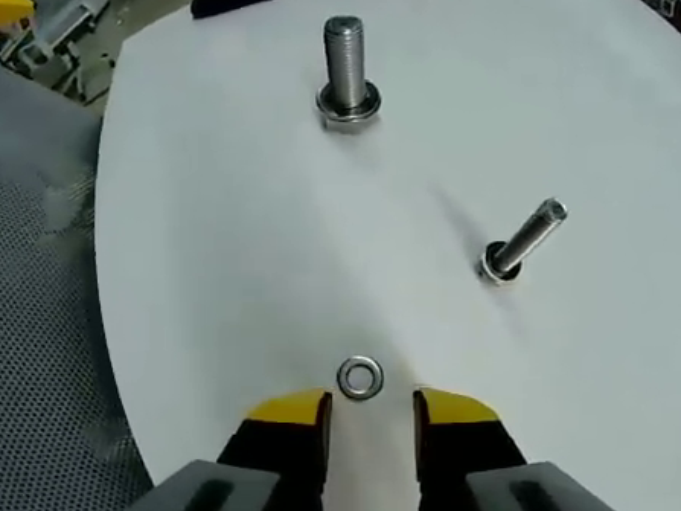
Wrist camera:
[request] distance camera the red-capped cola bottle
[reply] I can't find the red-capped cola bottle in this picture.
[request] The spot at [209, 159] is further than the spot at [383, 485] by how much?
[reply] roughly 7.1 cm
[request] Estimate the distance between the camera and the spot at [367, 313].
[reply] roughly 14.0 cm
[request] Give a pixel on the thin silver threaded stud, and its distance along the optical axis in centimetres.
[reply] [521, 243], 10.8 cm
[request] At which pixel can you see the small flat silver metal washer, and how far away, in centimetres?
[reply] [360, 380], 12.9 cm
